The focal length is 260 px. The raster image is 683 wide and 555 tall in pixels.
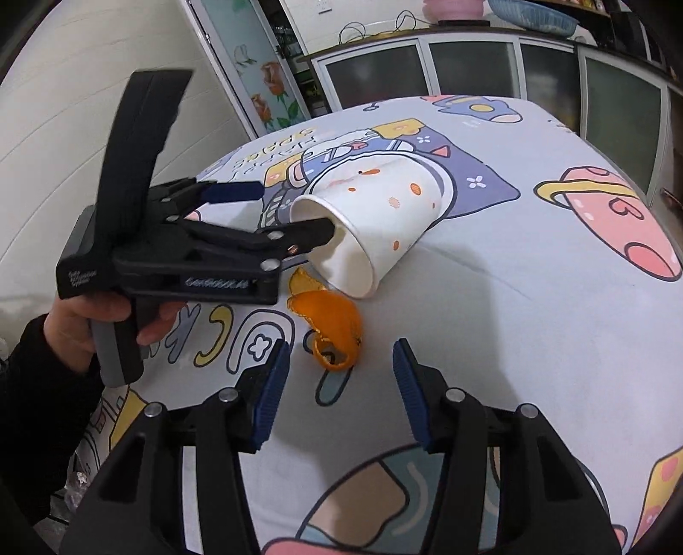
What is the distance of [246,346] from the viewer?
16.8 cm

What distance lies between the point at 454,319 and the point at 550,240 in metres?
0.101

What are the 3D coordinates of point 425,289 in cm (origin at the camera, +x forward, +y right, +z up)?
(15.6, 5.2, -0.7)

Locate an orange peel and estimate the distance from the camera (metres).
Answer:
(331, 324), 0.122 metres

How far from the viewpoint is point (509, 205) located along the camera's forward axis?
17.7 cm

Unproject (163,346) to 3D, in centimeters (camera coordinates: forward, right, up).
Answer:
(19.7, -16.6, -6.4)

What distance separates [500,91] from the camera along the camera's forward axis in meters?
0.846

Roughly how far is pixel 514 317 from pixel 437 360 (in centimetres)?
5.1

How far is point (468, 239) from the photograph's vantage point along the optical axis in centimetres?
17.0

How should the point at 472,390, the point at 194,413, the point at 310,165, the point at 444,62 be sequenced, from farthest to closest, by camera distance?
the point at 444,62
the point at 310,165
the point at 472,390
the point at 194,413

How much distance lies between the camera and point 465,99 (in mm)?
364

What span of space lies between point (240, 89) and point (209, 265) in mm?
2212

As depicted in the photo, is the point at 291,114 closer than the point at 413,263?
No

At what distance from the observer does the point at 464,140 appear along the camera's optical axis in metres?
0.264

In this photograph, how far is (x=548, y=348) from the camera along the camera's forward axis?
10.3 cm

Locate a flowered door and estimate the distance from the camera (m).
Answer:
(255,72), 1.593 m

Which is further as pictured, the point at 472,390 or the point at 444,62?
the point at 444,62

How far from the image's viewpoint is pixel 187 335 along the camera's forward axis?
0.194 metres

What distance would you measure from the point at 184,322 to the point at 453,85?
134.4 cm
